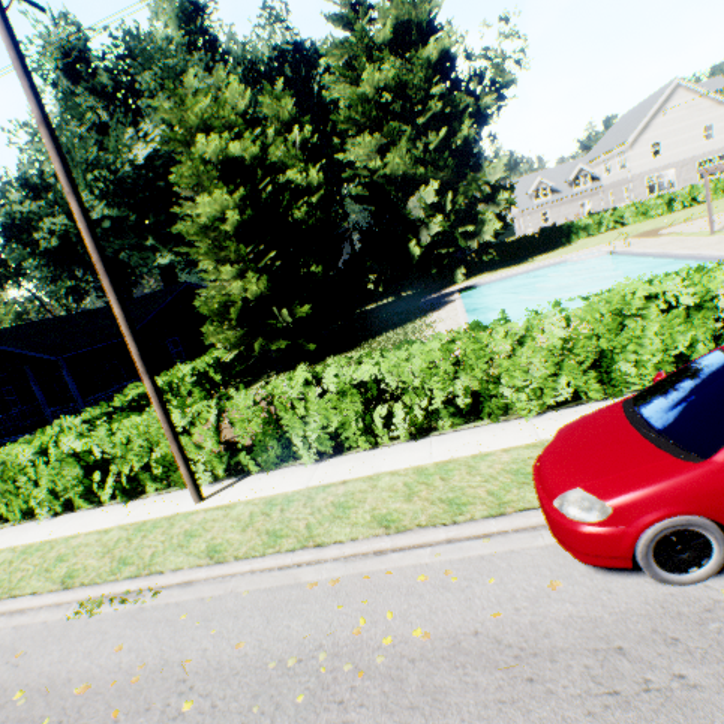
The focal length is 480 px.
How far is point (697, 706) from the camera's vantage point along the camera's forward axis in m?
3.14

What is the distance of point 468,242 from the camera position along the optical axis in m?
38.5

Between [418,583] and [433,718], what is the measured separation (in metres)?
1.63

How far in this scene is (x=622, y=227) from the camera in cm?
4617

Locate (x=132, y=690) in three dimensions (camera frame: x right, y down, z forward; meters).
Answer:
(-2.39, 3.43, 4.84)

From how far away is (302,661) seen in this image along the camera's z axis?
456 centimetres

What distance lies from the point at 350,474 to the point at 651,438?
4977 millimetres

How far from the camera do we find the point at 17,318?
243ft

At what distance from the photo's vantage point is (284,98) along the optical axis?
1324 inches

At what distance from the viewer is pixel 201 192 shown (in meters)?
19.6

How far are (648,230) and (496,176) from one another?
11924 mm

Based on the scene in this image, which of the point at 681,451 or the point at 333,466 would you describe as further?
the point at 333,466

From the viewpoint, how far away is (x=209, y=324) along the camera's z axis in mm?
22172

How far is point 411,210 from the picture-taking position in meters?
38.2

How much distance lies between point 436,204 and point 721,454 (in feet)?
119

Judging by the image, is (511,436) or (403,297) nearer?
(511,436)

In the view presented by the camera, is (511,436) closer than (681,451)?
No

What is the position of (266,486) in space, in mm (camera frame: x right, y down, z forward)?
(-1807, 2365, 8933)

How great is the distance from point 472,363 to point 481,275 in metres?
34.0

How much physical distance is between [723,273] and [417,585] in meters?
7.23

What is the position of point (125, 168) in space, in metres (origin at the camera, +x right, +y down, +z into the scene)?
(-15.80, -12.80, 32.72)

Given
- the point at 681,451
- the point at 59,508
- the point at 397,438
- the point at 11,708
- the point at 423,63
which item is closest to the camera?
the point at 681,451

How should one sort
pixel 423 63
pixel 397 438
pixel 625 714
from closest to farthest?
1. pixel 625 714
2. pixel 397 438
3. pixel 423 63
